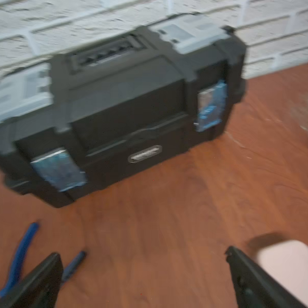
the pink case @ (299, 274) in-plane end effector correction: 19.2 centimeters right; 13.7 centimeters down
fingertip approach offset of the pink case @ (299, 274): 6.8 centimeters
